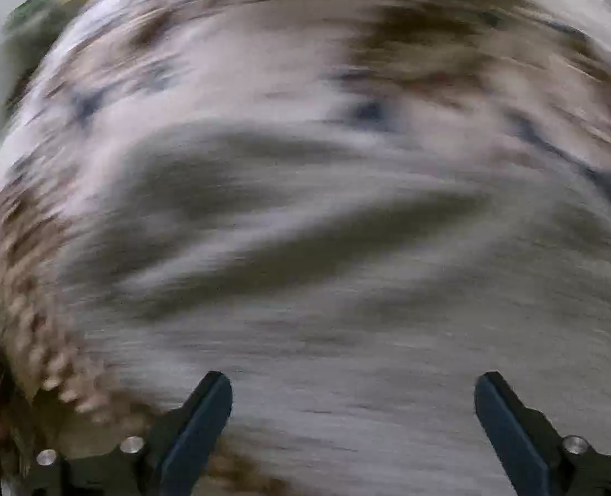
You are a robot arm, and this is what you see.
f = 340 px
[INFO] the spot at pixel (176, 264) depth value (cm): 26.9
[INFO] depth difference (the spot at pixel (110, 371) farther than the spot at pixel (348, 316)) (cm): 4.1
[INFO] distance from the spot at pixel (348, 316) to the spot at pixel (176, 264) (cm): 14.7
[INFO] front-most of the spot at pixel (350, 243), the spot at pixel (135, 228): spot at pixel (350, 243)
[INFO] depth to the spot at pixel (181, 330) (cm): 25.2
